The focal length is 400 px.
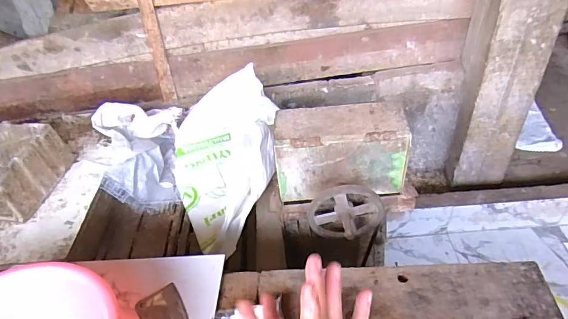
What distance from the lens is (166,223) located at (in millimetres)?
1476

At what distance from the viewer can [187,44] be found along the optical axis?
1706 millimetres

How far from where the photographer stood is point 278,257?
1199 mm

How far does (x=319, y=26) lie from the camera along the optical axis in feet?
5.577

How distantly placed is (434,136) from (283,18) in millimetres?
987

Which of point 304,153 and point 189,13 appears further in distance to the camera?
point 189,13

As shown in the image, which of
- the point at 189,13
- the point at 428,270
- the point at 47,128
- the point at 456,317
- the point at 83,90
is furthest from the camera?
the point at 83,90

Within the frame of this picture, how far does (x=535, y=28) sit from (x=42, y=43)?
1.937 metres

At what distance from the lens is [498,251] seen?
177.8cm

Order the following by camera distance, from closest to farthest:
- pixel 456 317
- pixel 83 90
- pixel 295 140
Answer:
pixel 456 317 < pixel 295 140 < pixel 83 90

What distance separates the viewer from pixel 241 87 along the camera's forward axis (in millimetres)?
1634

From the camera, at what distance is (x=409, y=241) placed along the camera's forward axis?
183.0 centimetres

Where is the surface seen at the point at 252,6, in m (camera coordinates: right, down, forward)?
(-0.127, -0.623, 1.633)

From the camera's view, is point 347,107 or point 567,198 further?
point 567,198

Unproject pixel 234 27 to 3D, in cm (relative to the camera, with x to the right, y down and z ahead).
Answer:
(-20.7, -55.2, 168.0)

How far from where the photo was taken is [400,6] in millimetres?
1687

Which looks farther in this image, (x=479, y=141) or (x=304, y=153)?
(x=479, y=141)

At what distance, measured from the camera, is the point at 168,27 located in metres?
1.653

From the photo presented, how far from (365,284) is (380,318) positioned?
0.074 meters

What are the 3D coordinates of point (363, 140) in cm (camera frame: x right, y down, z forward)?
(20.5, -4.9, 103.4)

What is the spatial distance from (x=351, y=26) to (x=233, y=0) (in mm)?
506

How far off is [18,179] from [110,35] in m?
0.680

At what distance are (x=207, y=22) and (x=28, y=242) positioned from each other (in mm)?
1035
